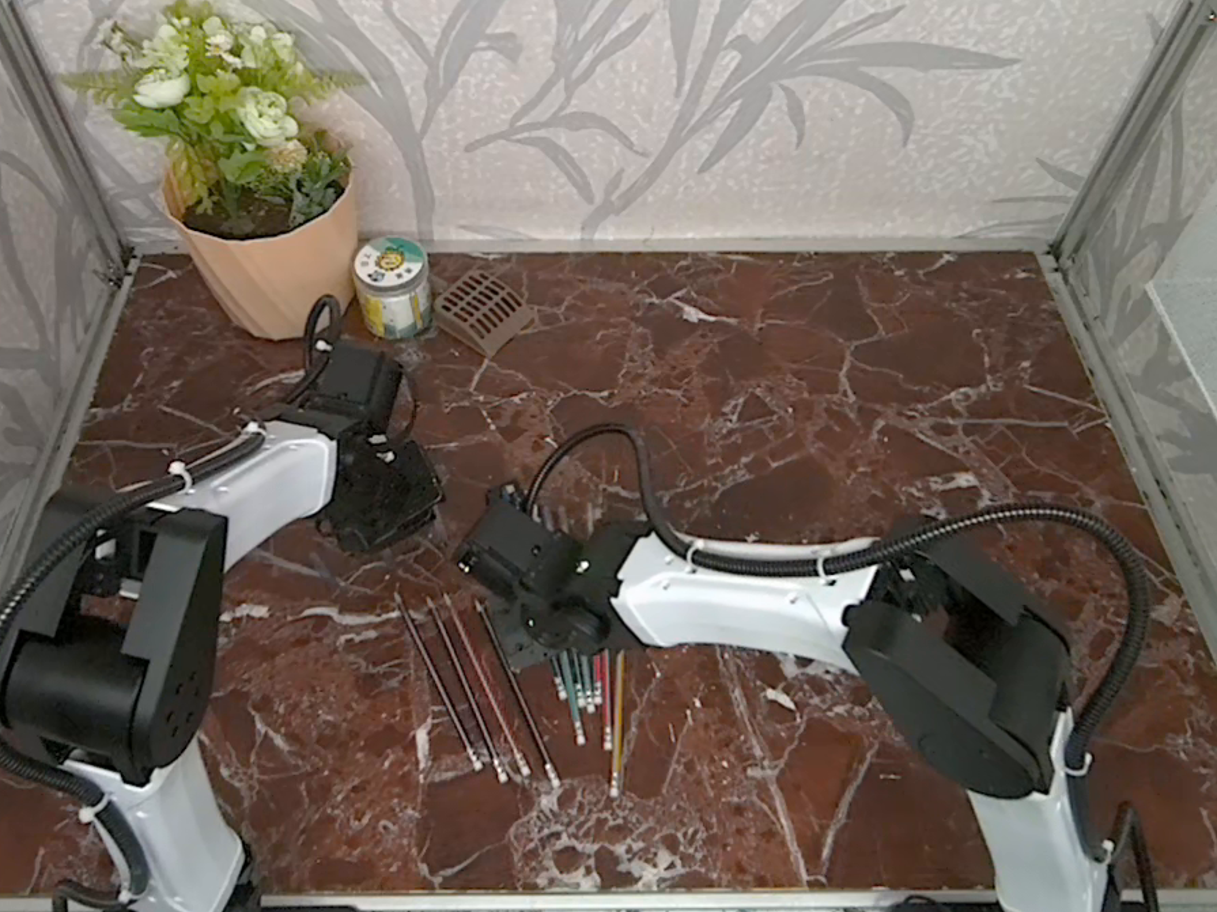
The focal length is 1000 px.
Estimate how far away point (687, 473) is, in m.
1.031
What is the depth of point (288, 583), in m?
0.945
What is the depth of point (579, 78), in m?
1.099
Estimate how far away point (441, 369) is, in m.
1.118
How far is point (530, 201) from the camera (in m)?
1.227
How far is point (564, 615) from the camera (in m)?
0.676
